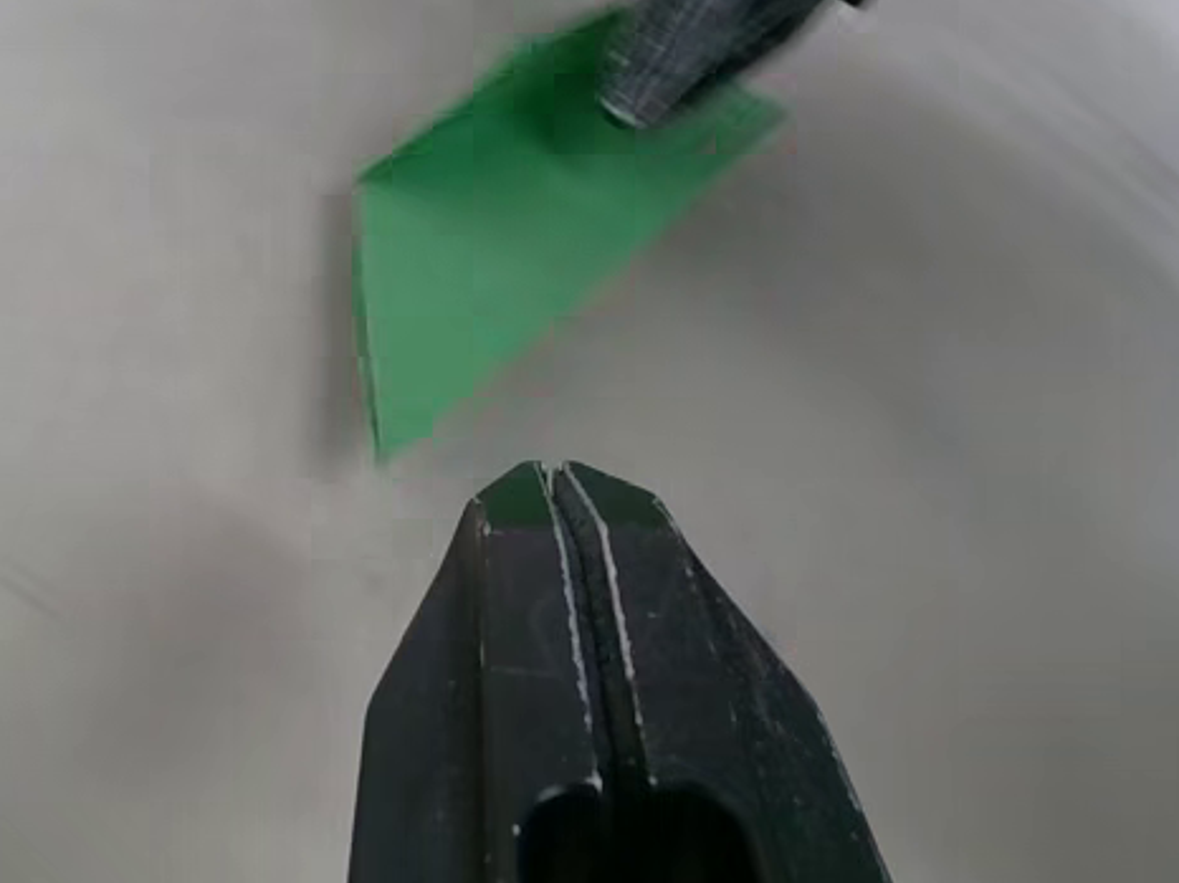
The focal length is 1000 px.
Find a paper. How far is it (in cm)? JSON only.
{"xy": [519, 198], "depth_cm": 20.5}
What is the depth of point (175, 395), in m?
0.161
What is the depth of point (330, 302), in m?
0.179
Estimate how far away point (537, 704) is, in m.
0.062
